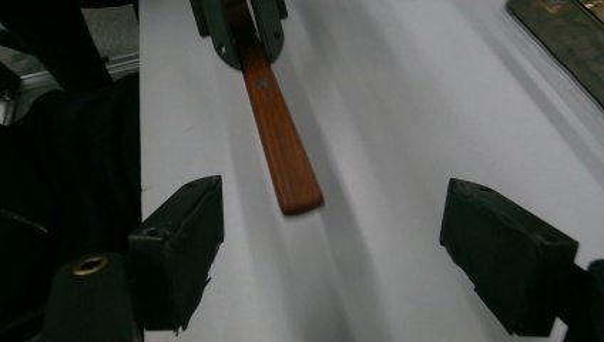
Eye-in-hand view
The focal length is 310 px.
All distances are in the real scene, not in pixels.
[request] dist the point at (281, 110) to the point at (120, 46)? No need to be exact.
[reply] 1.19m.
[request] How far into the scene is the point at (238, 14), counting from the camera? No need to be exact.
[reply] 0.16m.
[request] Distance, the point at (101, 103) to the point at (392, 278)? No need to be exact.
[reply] 0.29m.
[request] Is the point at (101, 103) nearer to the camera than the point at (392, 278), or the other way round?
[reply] The point at (392, 278).
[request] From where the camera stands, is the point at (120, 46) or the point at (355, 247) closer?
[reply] The point at (355, 247).
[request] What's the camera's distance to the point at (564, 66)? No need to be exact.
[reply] 0.19m.
